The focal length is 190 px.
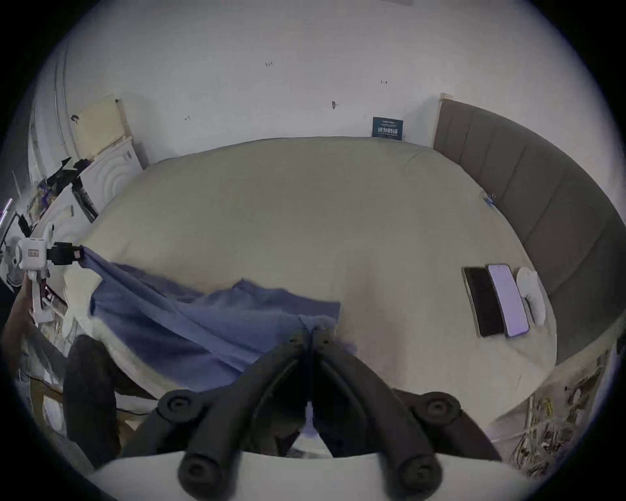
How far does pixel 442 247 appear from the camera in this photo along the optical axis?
0.32 meters

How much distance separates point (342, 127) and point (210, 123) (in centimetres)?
84.5

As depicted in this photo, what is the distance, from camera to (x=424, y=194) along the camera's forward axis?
0.44 metres

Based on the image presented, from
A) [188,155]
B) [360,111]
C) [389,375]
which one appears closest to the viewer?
[389,375]

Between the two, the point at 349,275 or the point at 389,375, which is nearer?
the point at 389,375

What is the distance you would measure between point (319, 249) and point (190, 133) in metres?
1.34

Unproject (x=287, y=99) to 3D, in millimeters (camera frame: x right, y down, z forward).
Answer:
(-144, -839, 796)

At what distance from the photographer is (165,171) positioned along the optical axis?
0.85 m

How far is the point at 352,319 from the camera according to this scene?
25.6 centimetres

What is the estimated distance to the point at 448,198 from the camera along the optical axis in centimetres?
41.8

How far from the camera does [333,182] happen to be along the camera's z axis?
0.51 metres

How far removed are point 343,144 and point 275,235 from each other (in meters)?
0.65

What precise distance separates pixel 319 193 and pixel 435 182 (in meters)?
0.38

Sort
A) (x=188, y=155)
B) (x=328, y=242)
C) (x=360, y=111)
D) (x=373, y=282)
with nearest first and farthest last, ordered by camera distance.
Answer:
(x=373, y=282), (x=328, y=242), (x=360, y=111), (x=188, y=155)

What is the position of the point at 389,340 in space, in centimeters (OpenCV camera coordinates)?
(10.8, 12.8, 23.0)

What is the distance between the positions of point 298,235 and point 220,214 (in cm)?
23.4

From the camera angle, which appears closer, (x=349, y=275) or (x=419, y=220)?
(x=349, y=275)

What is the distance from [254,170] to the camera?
0.62m

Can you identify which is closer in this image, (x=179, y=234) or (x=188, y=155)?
(x=179, y=234)

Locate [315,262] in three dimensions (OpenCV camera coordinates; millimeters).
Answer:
(4, 21, 327)

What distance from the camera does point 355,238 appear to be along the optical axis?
35.6 cm

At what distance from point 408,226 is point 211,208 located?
1.682 feet

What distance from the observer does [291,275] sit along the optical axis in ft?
1.02
